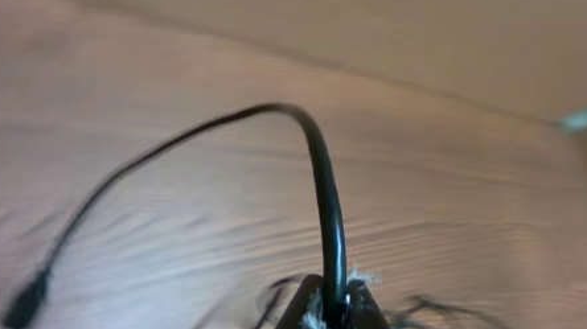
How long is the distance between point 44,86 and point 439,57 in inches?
22.07

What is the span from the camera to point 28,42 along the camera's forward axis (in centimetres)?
47.4

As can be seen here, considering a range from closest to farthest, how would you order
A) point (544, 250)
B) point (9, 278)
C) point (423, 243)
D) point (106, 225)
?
point (9, 278)
point (106, 225)
point (423, 243)
point (544, 250)

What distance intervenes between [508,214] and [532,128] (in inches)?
11.53

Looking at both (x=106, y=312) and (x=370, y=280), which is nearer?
(x=106, y=312)

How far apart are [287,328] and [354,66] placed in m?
0.67

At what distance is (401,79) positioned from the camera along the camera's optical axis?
0.75 meters

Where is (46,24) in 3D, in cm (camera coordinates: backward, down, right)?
(-49.1, -15.4, -26.7)

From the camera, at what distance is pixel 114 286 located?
0.43 meters

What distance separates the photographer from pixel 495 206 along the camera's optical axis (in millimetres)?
768

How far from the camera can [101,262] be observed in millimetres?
432

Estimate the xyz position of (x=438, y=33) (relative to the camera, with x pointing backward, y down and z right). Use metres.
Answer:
(-0.639, -0.203, 0.225)

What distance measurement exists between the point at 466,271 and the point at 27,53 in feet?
2.14

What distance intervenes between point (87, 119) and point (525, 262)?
735 mm

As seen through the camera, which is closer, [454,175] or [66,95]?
[66,95]

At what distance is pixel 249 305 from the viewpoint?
1.586ft

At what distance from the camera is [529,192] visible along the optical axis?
848 millimetres

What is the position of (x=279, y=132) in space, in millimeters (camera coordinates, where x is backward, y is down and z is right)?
(-592, -44, -17)

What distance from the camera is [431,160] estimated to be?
0.73 m

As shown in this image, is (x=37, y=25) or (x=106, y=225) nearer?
(x=106, y=225)

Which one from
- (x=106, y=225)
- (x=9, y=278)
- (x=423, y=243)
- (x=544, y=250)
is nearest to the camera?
(x=9, y=278)

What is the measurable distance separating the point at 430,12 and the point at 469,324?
18.43 inches

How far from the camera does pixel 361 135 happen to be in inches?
26.24
